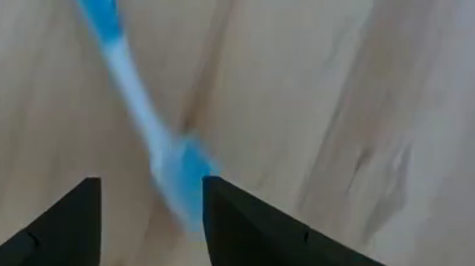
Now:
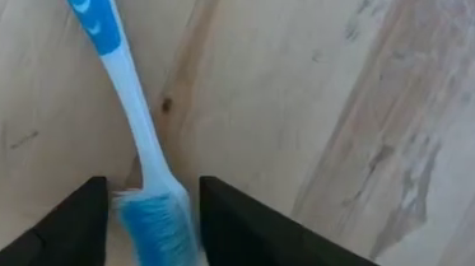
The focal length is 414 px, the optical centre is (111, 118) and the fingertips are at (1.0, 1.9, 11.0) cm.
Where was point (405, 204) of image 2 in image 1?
[387, 194]
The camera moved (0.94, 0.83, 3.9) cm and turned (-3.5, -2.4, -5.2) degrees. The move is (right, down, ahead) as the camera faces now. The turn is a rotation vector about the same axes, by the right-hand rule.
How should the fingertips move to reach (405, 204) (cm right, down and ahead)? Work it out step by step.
Same point in image 1: (387, 194)
Lens distortion: small
With the camera's turn undone = (387, 194) rotated by (3.5, 2.4, 5.2) degrees = (402, 196)
Shift in y = 196 - 204 = -8 px, too small to triangulate
Depth: about 10.0 cm
Right of the camera = (x - centre x) * depth / focal length = (405 - 111) * 10.0 / 414 = 7.1 cm
Down from the camera = (y - centre y) * depth / focal length = (204 - 118) * 10.0 / 414 = 2.1 cm
Offset = (right, down, depth) - fingertips = (7.1, 2.1, 10.0) - (1.0, 1.9, 11.0) = (6.1, 0.2, -1.0) cm
Is that point where the fingertips would close? no
